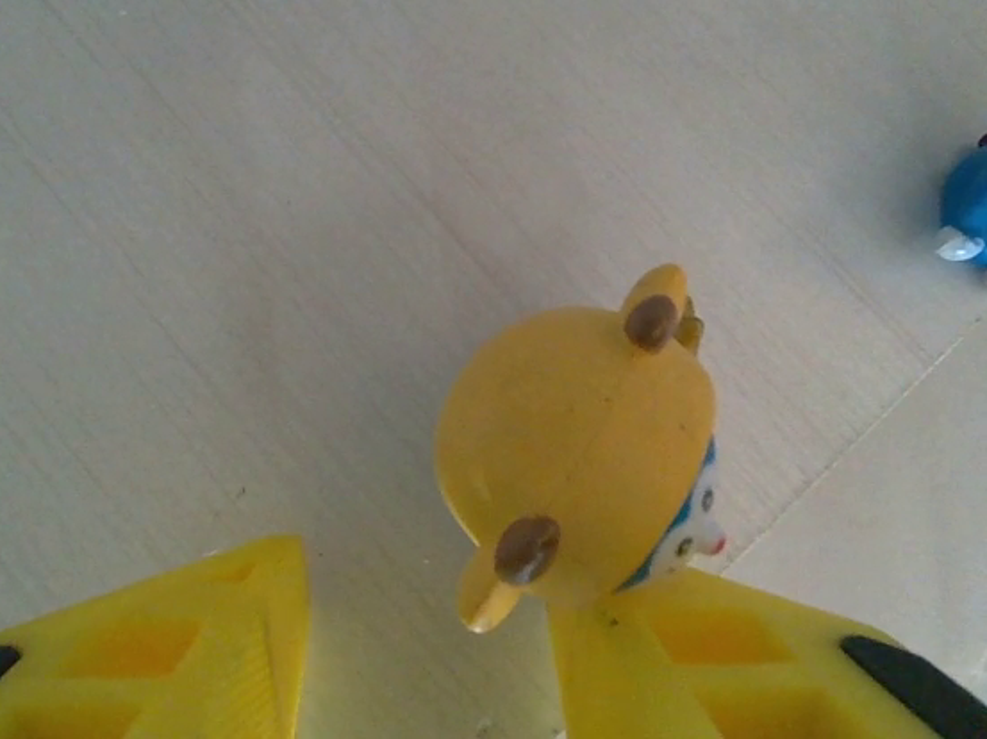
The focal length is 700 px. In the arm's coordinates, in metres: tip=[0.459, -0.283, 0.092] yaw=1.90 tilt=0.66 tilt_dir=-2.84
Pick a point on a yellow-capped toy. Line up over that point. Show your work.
Yellow-capped toy: pixel (580, 447)
Going straight down, the gripper lands at: (427, 566)
Error right in the image ≈ 0.012 m
Error up in the image ≈ 0.015 m
Image right, in the arm's axes = (cos(yaw), sin(yaw)) = (cos(1.90), sin(1.90)) = (-0.323, 0.946)
Image up, in the arm's axes = (-sin(yaw), cos(yaw)) = (-0.946, -0.323)
Move = error right × image right + error up × image up = 0.012 × (-0.323, 0.946) + 0.015 × (-0.946, -0.323) = (-0.018, 0.007) m
Goal = tip + move = (0.459, -0.283) + (-0.018, 0.007) = (0.441, -0.276) m
Distance to move = √((-0.018)² + 0.007²) = 0.019 m
Lined up before the move (within 0.02 m)? 0.019 < 0.02, so yes
